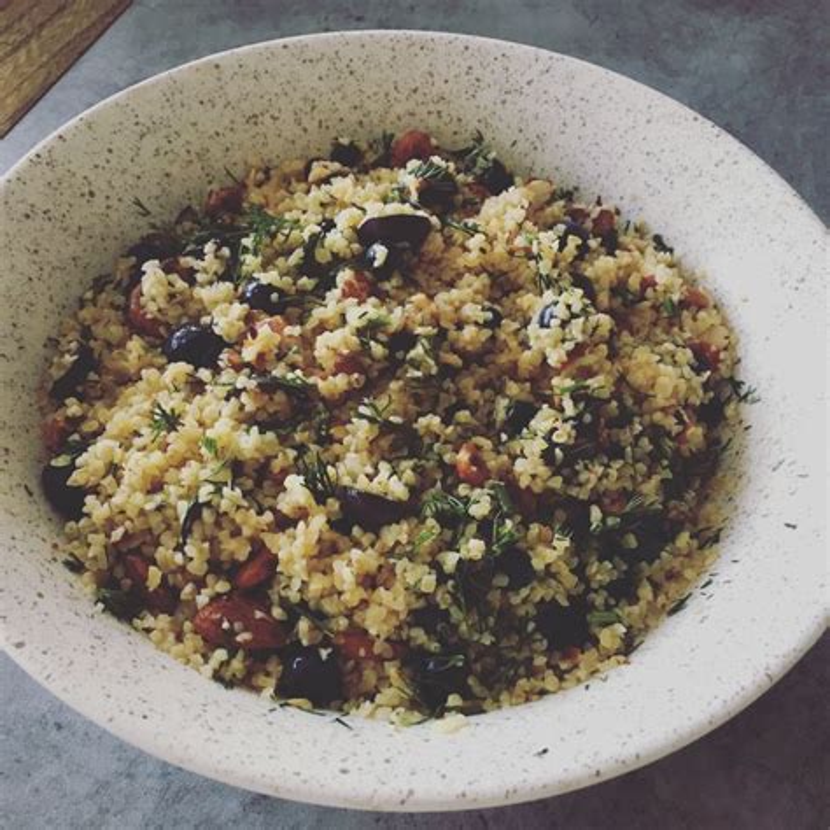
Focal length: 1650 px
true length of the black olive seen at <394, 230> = 0.8 inches
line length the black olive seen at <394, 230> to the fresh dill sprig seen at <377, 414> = 2.3 inches
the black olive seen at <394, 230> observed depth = 18.9 inches
